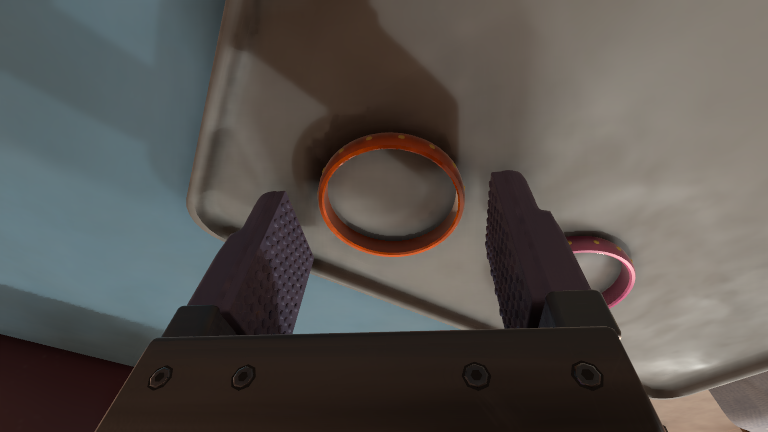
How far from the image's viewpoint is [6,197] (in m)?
0.163

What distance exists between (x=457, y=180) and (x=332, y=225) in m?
0.056

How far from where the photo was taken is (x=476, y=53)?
0.341 feet

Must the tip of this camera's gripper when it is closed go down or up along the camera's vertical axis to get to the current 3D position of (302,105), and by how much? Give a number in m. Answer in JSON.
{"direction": "up", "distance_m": 0.041}

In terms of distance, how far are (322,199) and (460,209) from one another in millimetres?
55

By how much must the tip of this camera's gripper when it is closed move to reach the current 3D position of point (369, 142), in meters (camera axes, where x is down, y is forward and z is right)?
(-0.027, -0.013, -0.008)

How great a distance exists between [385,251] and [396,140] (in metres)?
0.057

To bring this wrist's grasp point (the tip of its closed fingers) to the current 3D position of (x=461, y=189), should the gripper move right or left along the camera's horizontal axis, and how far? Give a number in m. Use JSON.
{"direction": "right", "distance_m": 0.027}

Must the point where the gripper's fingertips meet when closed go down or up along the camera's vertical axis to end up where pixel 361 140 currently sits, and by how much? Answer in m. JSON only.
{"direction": "up", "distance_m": 0.029}

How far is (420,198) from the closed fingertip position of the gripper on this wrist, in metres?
0.019

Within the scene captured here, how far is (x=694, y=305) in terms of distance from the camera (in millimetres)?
181

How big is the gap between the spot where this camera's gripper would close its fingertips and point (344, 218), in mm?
30

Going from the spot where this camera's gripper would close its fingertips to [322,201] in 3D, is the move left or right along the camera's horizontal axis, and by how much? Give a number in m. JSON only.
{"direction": "left", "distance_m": 0.027}

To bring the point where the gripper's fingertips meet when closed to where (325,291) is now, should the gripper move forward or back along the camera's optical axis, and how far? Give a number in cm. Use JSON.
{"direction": "forward", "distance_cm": 6.9}

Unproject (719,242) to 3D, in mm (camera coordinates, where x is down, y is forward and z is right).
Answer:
(12, 150, 150)

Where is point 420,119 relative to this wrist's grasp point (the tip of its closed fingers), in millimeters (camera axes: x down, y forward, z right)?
(-36, -12, 10)

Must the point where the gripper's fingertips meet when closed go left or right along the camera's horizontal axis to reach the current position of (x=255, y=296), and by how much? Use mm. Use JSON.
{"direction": "left", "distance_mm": 40}

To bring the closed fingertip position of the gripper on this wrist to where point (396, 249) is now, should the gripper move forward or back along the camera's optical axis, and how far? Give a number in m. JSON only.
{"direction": "forward", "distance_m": 0.024}

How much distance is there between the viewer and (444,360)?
0.199 ft

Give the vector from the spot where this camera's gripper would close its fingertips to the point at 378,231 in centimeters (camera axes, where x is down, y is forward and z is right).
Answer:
(0.6, 2.5, -0.5)
